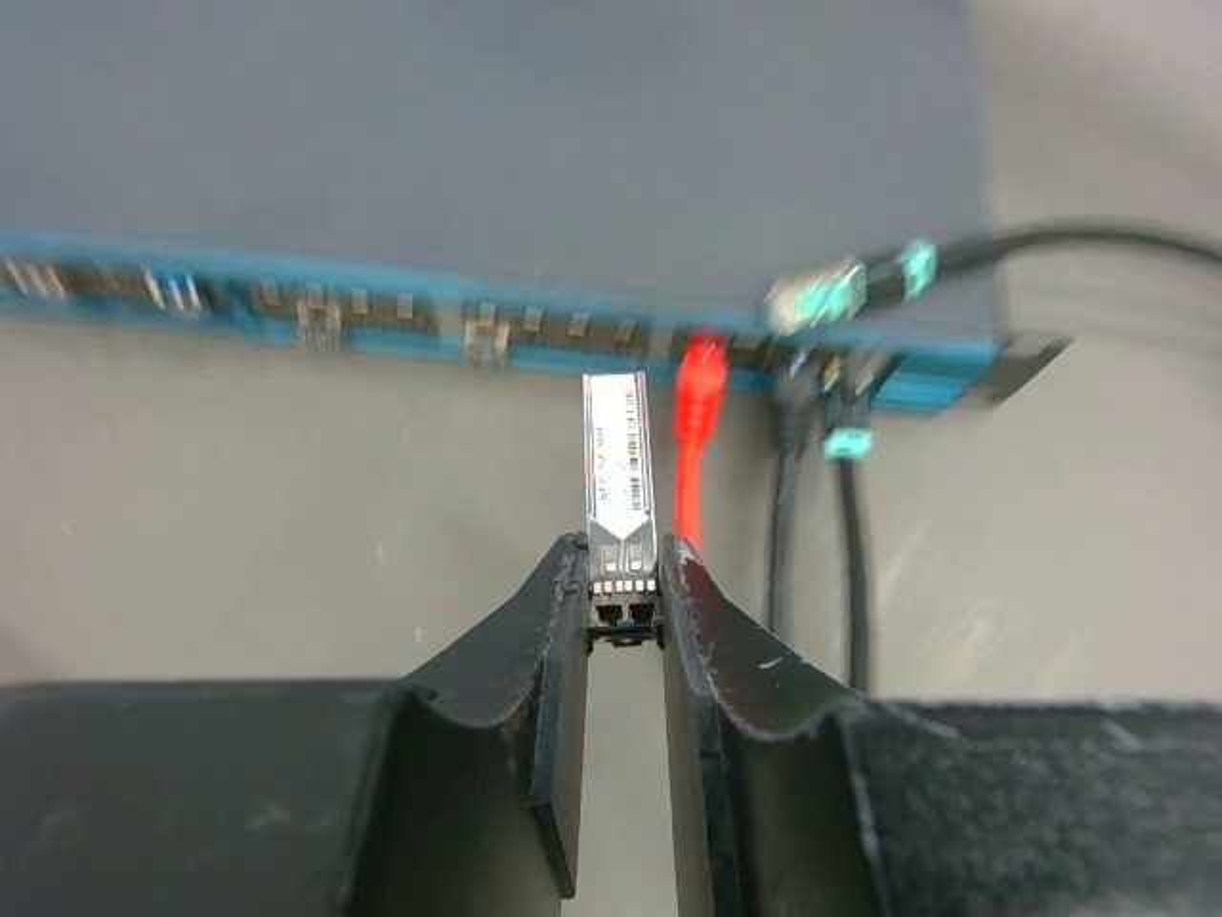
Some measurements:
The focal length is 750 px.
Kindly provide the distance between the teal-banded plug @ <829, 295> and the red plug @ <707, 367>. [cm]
about 4.0 cm
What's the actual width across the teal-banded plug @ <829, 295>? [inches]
about 0.6 in
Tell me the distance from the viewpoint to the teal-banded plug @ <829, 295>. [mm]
about 209 mm
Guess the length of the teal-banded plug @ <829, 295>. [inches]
about 1.1 in
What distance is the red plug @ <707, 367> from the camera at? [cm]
about 21.8 cm
